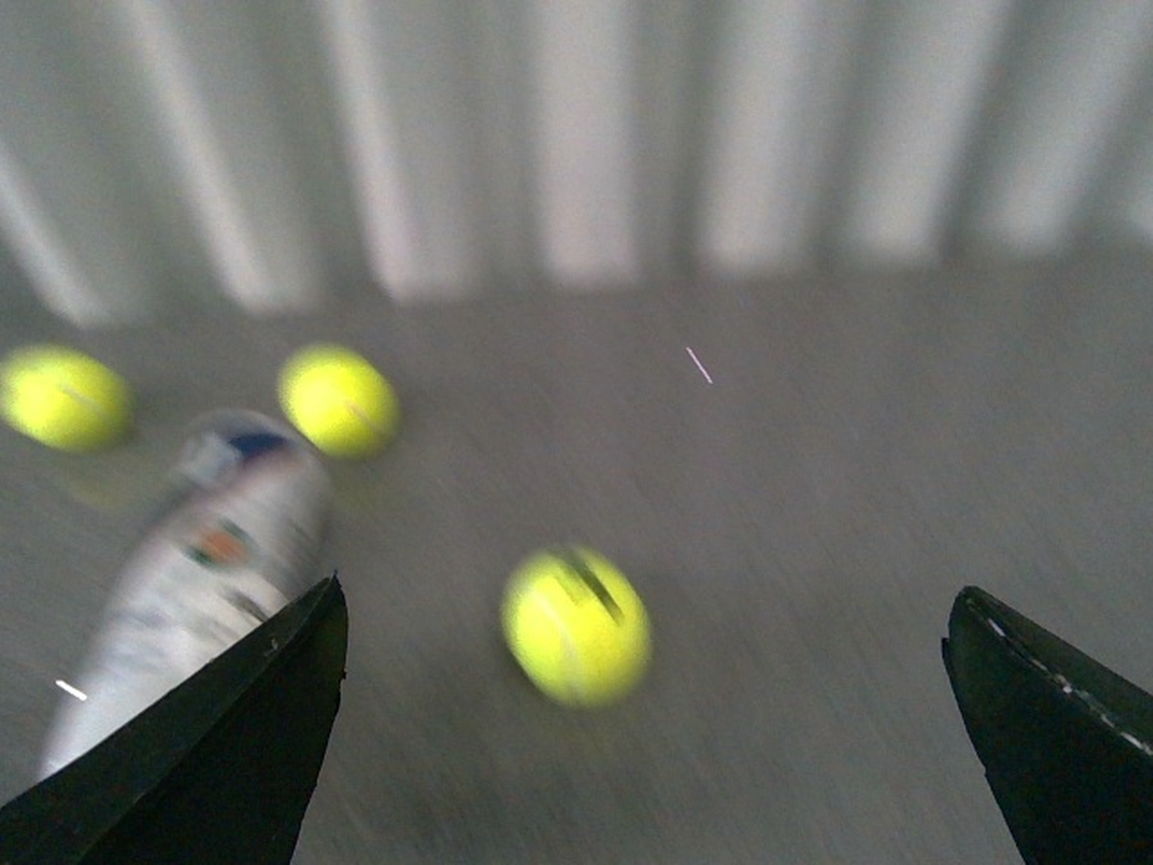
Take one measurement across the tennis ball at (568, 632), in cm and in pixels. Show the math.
True size ~ 6.6 cm
Edges: (521, 666), (631, 587)
Size in the image = sqrt((631 - 521)**2 + (666 - 587)**2) = 135 px
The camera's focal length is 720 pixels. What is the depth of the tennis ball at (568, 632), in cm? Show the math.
Distance from the camera = focal length * true size / size in the image = 720 * 6.6 / 135 = 35.2 cm
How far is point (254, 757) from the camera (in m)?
0.078
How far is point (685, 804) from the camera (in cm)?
32.5
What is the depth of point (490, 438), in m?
0.567
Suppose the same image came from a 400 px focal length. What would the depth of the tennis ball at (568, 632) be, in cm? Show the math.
Distance from the camera = focal length * true size / size in the image = 400 * 6.6 / 135 = 19.6 cm
